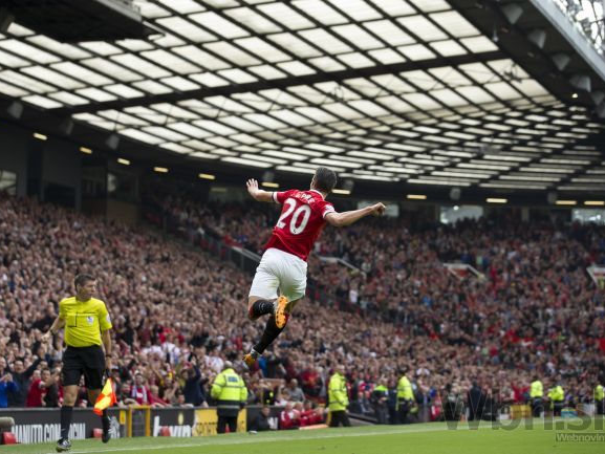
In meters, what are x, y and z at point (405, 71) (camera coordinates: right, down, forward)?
(3.39, -5.12, 34.20)

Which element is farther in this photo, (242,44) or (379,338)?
(379,338)

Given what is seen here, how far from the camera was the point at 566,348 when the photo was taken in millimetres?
47274

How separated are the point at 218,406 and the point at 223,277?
21536mm

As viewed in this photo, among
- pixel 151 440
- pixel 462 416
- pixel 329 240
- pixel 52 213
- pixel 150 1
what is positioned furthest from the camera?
pixel 329 240

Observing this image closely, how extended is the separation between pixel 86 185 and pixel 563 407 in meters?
23.1

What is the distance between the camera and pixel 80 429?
63.2 ft

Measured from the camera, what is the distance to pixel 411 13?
29.1 m

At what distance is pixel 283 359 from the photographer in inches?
1286

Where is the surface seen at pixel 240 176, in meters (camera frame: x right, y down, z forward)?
(-3.21, -2.61, 53.80)

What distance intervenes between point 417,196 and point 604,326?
1424 centimetres

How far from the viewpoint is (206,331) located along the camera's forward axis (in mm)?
31440

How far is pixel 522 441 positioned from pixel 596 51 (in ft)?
71.7

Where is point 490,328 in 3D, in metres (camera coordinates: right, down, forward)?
(9.09, 4.93, 50.23)

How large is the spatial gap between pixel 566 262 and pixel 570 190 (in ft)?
15.9

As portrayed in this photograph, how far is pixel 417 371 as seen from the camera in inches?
1480

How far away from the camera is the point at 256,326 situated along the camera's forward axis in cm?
3559

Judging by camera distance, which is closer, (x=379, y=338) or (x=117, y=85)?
(x=117, y=85)

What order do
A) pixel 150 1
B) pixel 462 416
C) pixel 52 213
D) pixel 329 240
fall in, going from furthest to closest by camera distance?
pixel 329 240, pixel 52 213, pixel 462 416, pixel 150 1

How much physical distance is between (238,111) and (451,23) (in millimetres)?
11816

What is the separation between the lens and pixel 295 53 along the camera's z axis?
32.7 meters

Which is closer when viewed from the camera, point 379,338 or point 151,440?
point 151,440

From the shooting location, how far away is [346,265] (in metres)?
54.0
